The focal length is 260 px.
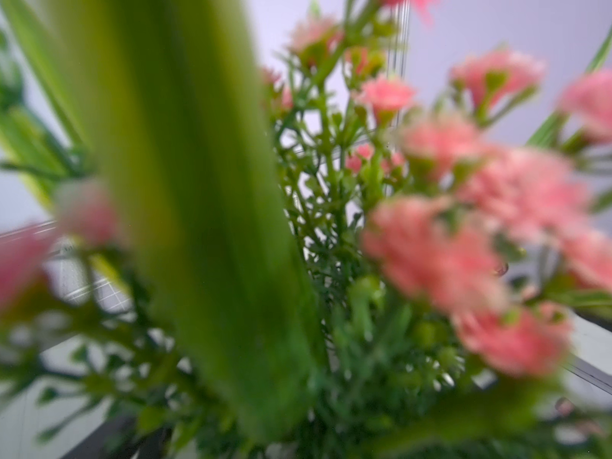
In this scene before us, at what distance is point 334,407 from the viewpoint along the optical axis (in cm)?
7.2

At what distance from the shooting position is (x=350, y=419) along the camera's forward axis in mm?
70

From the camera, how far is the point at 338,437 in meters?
0.06

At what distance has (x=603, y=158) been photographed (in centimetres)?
5.4

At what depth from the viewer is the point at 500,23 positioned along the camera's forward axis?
0.45 metres

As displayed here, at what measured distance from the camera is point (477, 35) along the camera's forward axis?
18.94 inches

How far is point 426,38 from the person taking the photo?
54.4cm
